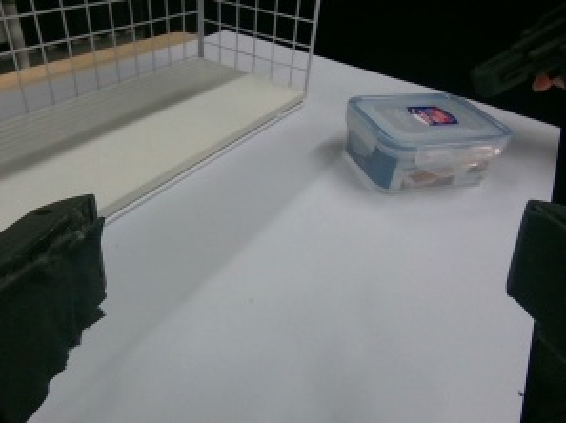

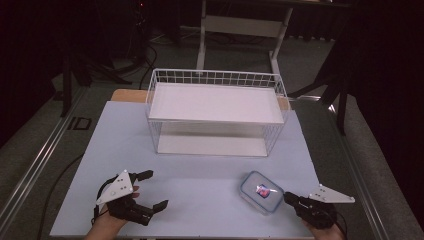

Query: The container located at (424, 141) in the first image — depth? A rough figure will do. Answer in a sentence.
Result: The container located at (424, 141) in the first image sits about 32 cm away.
